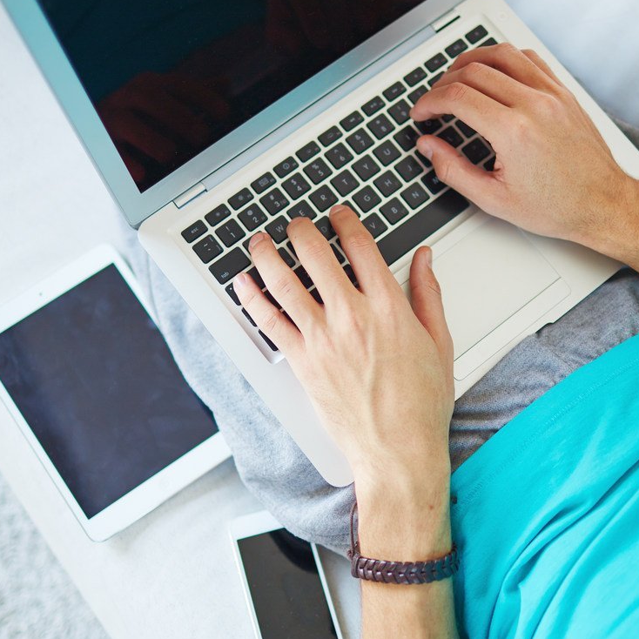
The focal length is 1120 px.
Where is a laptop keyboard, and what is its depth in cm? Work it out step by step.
Pixel: (350, 179)
Opposite edges: (207, 266), (494, 43)
Size in the image = sqrt((494 - 207)^2 + (266 - 43)^2) = 363 px
Physical size ≈ 25.2 cm
Distance from the camera = focal length * physical size / size in the image = 1120 * 25.2 / 363 = 77.8 cm
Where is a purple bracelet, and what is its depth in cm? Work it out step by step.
Pixel: (398, 566)
Opposite edges: (347, 554), (454, 574)
Size in the image = sqrt((454 - 347)^2 + (574 - 554)^2) = 109 px
Physical size ≈ 6.8 cm
Distance from the camera = focal length * physical size / size in the image = 1120 * 6.8 / 109 = 69.9 cm
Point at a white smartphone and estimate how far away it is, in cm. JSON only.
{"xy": [287, 601], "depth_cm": 81.7}
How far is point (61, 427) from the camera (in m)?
0.818
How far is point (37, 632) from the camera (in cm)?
110.9
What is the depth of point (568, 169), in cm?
76.1
